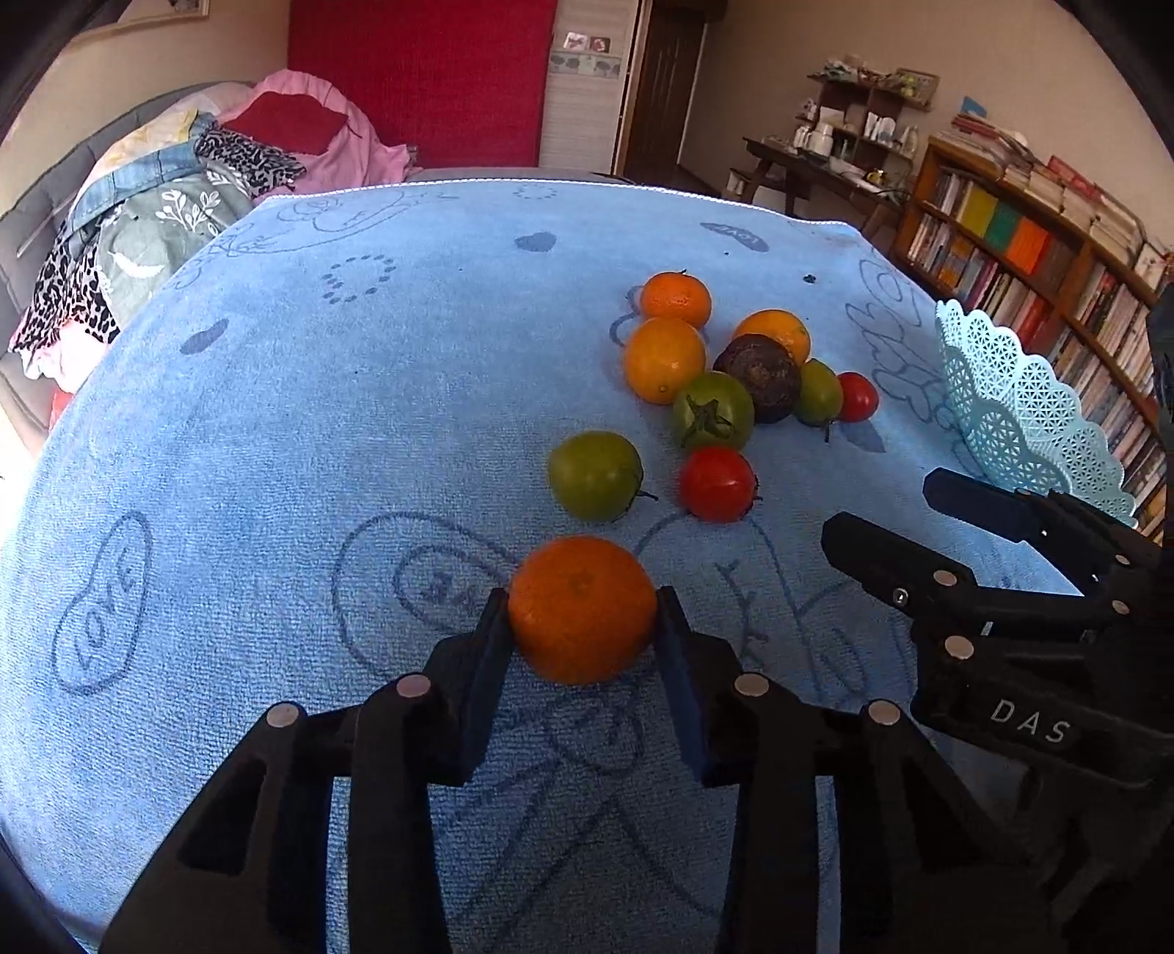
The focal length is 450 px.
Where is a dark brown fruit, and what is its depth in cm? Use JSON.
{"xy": [760, 362], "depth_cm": 18.4}
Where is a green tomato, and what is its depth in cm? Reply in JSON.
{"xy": [711, 409], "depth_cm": 15.6}
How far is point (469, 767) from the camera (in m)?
0.066
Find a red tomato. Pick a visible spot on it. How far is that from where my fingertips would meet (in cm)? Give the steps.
Where the fingertips would meet: pixel (581, 602), depth: about 13.1 cm
Red tomato: pixel (719, 485), depth: about 14.6 cm
Ahead = object depth - fingertip depth = 14.6 - 13.1 = 1.5 cm
Right of the fingertips: about 4.6 cm
Down from the fingertips: about -3.5 cm
Total distance = sqrt(ahead^2 + right^2 + down^2) = sqrt(1.5^2 + 4.6^2 + (-3.5)^2) = 6.0 cm
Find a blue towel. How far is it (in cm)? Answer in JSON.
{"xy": [295, 481], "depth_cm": 14.0}
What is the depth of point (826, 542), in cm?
12.8
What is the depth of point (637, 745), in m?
0.108
